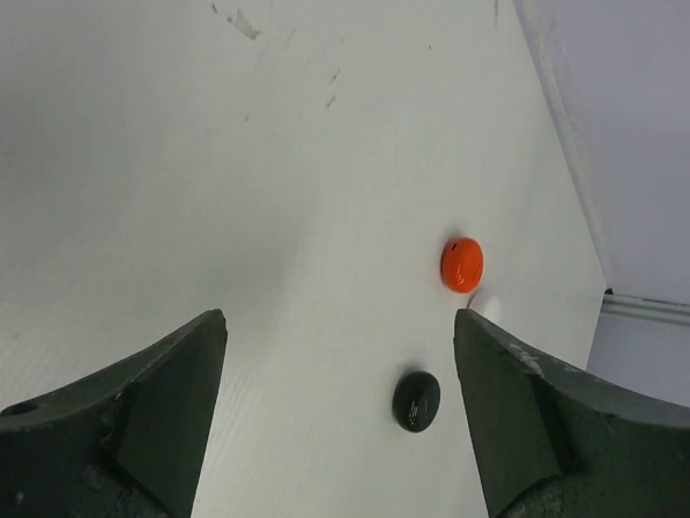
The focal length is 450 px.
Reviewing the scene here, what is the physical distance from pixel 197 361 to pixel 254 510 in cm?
18.5

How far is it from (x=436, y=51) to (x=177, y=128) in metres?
0.23

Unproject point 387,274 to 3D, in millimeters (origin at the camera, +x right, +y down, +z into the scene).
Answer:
(31, 11, 332)

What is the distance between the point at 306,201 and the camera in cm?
26.6

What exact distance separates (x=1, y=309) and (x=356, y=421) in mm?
232

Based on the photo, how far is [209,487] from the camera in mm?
231

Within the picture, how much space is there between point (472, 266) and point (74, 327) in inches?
12.05

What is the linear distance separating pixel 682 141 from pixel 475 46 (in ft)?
0.99

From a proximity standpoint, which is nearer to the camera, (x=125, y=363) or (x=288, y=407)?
(x=125, y=363)

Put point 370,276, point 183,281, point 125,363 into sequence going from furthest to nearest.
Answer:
point 370,276, point 183,281, point 125,363

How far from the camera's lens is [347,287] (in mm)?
300

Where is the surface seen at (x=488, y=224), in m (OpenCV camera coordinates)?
(0.142, -0.034, 0.448)

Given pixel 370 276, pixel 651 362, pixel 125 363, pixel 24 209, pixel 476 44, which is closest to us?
pixel 125 363

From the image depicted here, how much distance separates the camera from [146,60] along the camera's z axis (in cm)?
19.0

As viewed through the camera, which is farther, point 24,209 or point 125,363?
point 24,209

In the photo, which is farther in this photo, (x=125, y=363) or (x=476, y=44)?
(x=476, y=44)

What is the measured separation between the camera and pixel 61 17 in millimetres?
166

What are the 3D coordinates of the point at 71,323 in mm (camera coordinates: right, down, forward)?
(-110, 26, 179)

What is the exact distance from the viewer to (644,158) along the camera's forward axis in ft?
1.82

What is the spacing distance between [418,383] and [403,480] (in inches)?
3.75

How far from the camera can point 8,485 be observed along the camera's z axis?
5.2 centimetres

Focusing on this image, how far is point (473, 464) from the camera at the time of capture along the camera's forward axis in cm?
48.6

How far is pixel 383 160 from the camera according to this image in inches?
12.37
